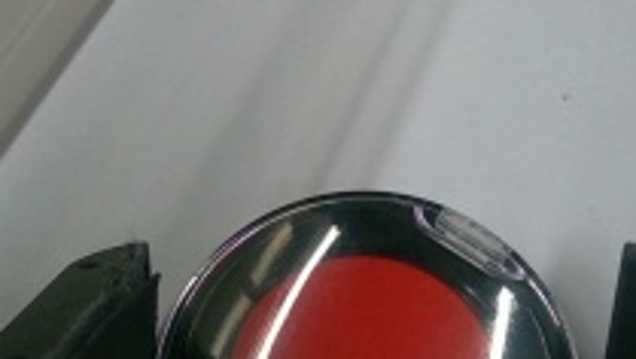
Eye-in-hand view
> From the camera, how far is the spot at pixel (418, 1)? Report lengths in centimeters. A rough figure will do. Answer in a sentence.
The estimated depth of the spot at pixel (418, 1) from the camera is 14 centimeters.
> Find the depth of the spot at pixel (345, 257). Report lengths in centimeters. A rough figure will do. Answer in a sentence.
The depth of the spot at pixel (345, 257) is 9 centimeters.
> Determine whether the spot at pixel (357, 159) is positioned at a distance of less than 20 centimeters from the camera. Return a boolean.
True
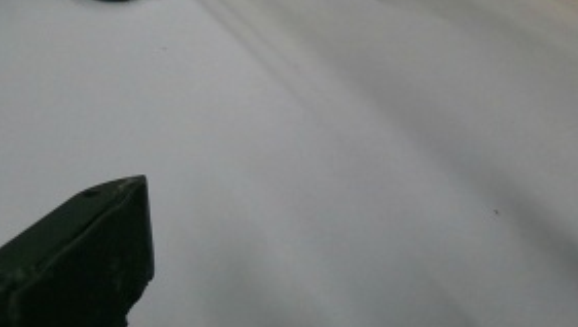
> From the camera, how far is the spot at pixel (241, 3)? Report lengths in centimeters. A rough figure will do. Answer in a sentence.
The estimated depth of the spot at pixel (241, 3) from the camera is 21 centimeters.
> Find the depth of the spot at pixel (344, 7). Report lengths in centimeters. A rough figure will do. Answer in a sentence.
The depth of the spot at pixel (344, 7) is 20 centimeters.
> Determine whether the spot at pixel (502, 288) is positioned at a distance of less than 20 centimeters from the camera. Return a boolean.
True
